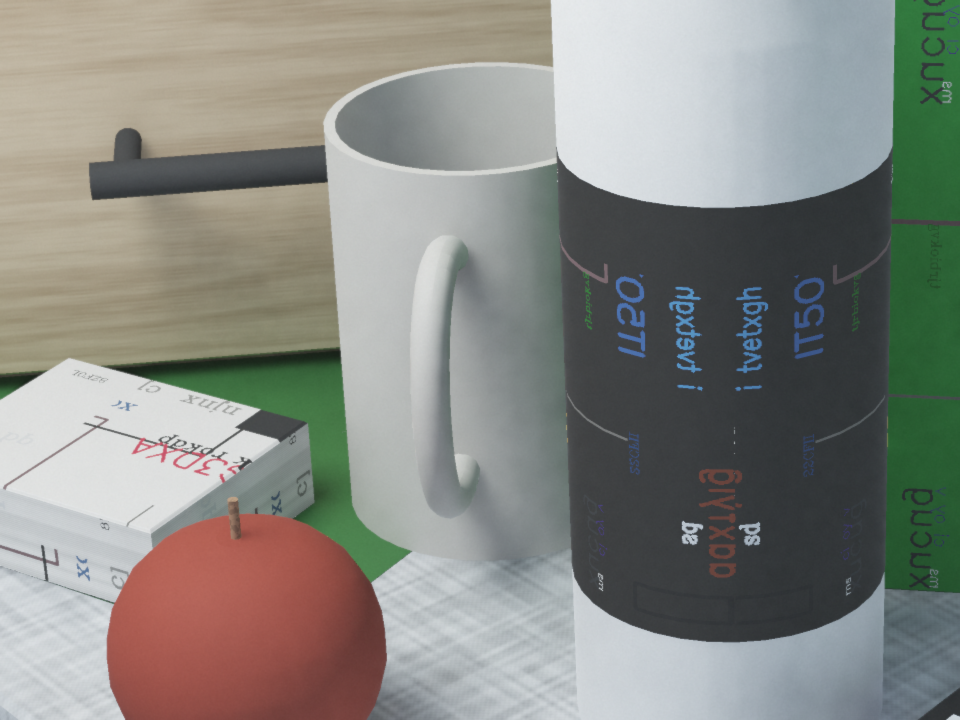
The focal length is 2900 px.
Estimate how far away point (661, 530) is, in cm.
66.6
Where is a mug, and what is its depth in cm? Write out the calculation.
Position in the image: (456, 308)
Endpoints: (437, 66), (456, 558)
Span in pixels = √((456 − 437)² + (558 − 66)²) = 492 px
Real span ≈ 13.7 cm
Distance from the camera = focal length × real span / span in pixels = 2900 × 13.7 / 492 = 80.8 cm
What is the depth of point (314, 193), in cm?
87.5
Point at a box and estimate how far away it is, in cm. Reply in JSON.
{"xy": [131, 471], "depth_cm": 79.0}
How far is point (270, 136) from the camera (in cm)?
86.6
